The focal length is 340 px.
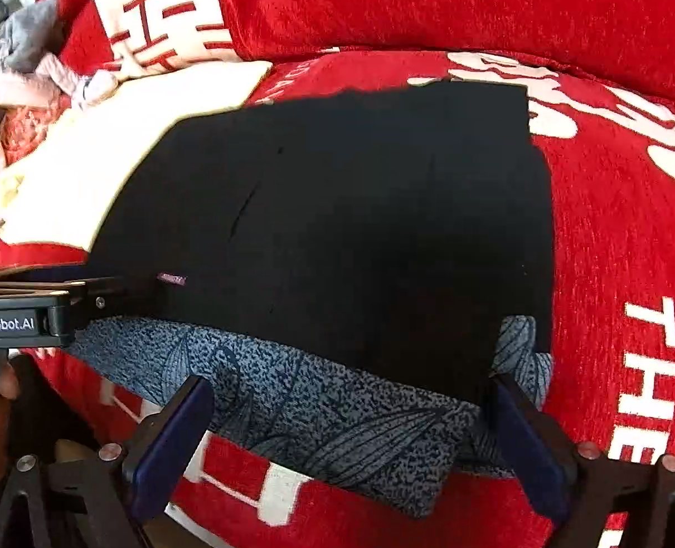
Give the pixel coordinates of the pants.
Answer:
(355, 228)

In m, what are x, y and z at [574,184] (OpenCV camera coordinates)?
(0.154, -0.060, 0.180)

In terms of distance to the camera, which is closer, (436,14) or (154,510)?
(154,510)

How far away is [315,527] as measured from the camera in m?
0.127

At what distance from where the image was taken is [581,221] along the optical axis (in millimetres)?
166

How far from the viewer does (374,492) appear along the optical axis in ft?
0.321

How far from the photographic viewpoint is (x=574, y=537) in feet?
0.124

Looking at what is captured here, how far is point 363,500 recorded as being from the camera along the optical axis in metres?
0.129

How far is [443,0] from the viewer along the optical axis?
27.4 cm

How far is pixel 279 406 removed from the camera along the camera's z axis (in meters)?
0.118

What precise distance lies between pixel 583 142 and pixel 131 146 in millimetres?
484

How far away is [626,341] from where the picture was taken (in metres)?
0.128

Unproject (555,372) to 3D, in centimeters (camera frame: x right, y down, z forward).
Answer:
(10.3, 4.6, 13.4)

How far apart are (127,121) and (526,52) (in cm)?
54.3

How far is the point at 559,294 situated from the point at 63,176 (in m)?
0.599

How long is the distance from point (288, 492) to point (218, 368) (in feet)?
0.231

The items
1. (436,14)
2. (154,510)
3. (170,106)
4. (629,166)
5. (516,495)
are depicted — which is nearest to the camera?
(154,510)

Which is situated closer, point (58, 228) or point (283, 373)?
point (283, 373)
